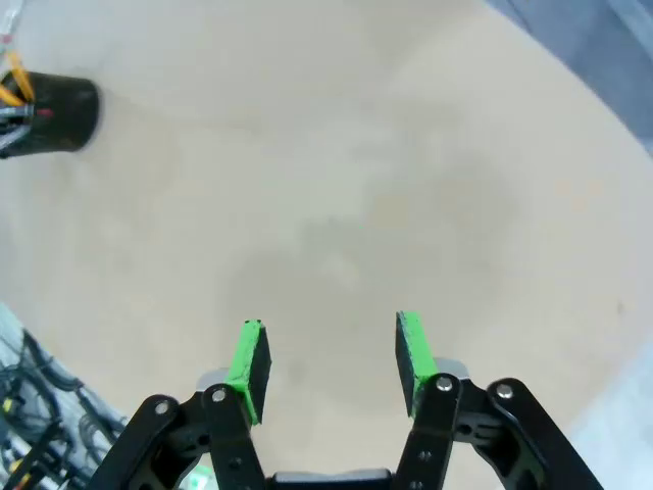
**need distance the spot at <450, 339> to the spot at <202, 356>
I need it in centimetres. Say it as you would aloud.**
twenty-five centimetres

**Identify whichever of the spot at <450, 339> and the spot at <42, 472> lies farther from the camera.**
the spot at <42, 472>

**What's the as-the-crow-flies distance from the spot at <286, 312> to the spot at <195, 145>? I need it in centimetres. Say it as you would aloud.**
seventeen centimetres

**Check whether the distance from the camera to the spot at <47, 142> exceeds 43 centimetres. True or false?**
false

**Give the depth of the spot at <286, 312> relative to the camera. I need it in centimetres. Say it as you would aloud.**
thirty-three centimetres

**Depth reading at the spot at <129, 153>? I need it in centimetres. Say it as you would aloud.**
thirty-one centimetres

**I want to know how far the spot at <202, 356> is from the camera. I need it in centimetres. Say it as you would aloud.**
thirty-six centimetres

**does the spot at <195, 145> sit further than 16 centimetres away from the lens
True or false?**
true

